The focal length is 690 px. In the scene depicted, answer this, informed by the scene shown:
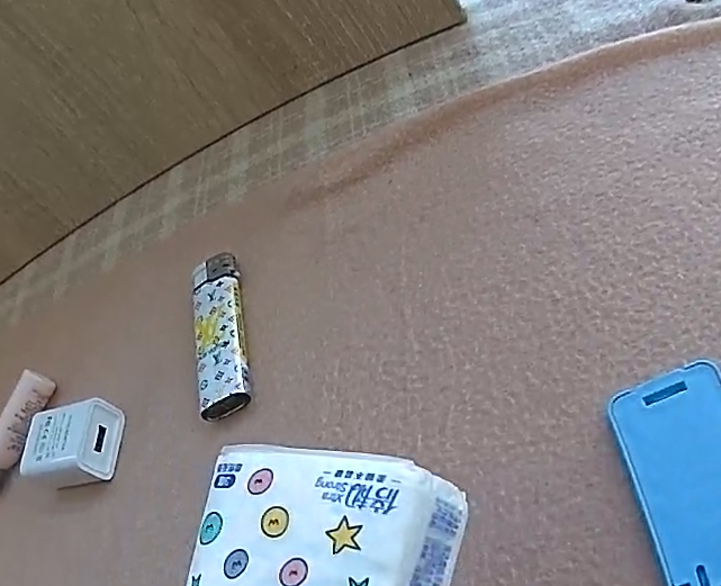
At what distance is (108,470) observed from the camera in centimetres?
29.0

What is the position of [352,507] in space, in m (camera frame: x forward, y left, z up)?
(0.121, 0.001, -0.039)

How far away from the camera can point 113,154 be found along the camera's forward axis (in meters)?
0.408

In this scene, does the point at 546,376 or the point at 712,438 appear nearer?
the point at 712,438

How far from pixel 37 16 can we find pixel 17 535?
28.5 cm

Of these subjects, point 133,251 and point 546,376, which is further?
point 133,251

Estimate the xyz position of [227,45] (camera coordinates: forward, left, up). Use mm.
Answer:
(360, 68, 139)

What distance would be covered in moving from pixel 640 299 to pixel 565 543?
81 mm

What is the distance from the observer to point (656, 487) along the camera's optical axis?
0.170 meters

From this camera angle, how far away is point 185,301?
0.332m

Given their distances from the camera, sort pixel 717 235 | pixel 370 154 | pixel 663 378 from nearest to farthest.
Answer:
pixel 663 378 → pixel 717 235 → pixel 370 154

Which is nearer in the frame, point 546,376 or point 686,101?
point 546,376

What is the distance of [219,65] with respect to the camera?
36.9 centimetres

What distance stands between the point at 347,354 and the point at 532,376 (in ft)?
0.242

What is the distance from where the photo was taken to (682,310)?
0.200 metres

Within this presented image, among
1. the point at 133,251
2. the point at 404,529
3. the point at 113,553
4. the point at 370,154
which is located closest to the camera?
the point at 404,529

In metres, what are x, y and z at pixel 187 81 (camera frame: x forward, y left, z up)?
(0.376, 0.093, 0.124)

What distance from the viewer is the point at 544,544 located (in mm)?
181

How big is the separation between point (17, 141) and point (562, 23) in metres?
0.318

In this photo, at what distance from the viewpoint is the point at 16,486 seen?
33.2 cm

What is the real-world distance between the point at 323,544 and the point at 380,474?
0.055 feet

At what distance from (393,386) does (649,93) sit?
15.7 cm

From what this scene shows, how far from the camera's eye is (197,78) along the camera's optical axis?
0.374 meters
